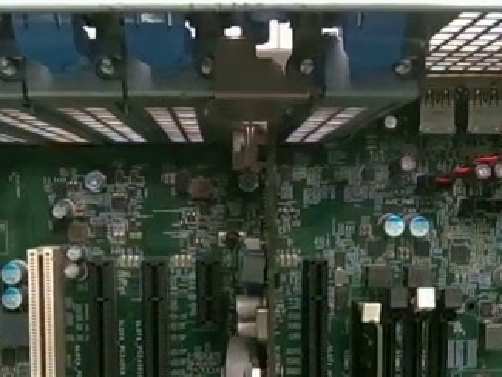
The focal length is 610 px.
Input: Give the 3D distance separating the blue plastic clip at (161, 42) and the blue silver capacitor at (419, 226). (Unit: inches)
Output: 5.8 inches
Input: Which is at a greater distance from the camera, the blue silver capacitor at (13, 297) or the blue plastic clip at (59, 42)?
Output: the blue silver capacitor
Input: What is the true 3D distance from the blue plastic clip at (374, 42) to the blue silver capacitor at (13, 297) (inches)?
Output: 6.6 inches
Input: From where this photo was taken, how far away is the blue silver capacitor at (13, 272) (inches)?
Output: 8.9 inches
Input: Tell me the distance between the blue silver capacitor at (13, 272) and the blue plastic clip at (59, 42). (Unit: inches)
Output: 5.3 inches
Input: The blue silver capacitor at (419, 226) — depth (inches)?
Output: 9.1 inches
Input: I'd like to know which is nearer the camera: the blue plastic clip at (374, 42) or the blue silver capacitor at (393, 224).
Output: the blue plastic clip
